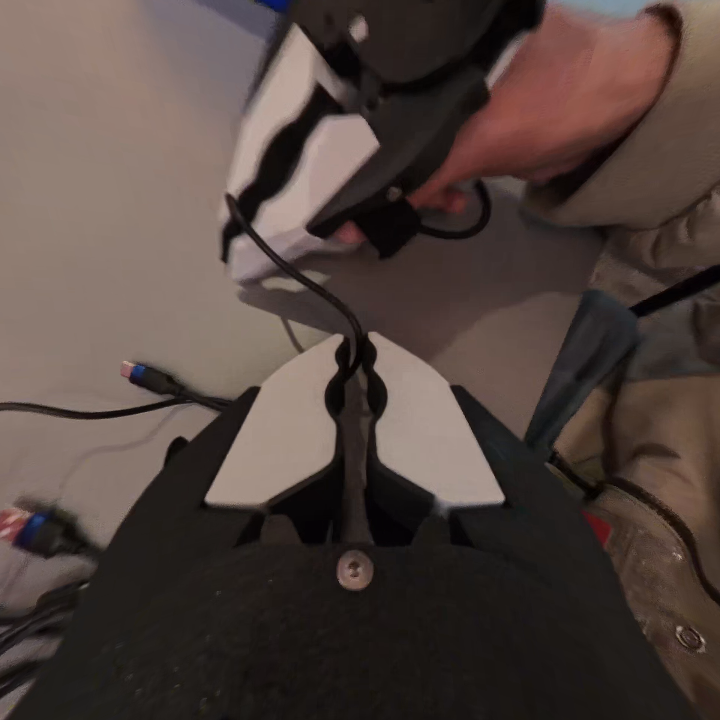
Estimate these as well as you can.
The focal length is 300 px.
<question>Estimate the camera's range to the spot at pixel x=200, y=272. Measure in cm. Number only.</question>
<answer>17.5</answer>
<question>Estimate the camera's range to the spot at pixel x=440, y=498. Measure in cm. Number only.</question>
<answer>6.3</answer>
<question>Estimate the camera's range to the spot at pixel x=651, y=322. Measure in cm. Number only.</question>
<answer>27.9</answer>
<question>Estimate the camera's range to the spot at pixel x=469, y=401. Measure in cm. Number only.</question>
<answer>8.9</answer>
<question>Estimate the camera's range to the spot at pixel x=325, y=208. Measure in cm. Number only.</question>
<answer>11.3</answer>
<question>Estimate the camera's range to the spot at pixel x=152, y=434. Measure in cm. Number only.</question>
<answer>15.0</answer>
